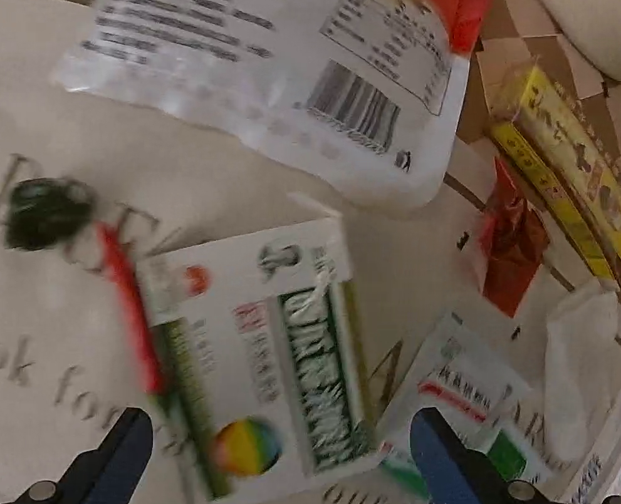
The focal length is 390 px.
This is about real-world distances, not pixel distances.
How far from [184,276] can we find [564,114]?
0.206m

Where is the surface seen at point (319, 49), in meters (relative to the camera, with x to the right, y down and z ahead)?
(0.004, -0.074, 0.124)

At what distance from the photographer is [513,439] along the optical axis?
173 millimetres

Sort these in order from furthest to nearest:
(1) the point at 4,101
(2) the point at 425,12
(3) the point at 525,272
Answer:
(3) the point at 525,272
(2) the point at 425,12
(1) the point at 4,101

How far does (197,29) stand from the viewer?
0.117 metres

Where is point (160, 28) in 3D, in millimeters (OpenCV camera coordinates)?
(-52, -85, 115)

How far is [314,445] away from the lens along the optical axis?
0.390ft

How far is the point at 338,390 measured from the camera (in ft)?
0.398

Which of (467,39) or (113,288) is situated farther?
(467,39)

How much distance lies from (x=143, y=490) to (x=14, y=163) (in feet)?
0.478

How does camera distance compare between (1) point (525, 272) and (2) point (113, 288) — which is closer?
(2) point (113, 288)

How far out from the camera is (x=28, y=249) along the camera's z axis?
4.44 inches

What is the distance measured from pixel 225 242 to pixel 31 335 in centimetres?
8.7

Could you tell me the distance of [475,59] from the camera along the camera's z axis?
172mm

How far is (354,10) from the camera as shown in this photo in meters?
0.128

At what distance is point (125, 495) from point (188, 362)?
0.156 ft

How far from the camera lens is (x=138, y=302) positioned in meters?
0.120

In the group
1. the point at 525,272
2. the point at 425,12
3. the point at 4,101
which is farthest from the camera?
the point at 525,272

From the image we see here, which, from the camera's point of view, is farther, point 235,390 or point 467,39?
point 467,39

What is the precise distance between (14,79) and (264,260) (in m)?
0.135

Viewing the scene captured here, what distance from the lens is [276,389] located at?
0.116 metres

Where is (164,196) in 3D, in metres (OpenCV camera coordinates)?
(-0.053, -0.021, 0.132)

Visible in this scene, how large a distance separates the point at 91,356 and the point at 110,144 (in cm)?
8.1
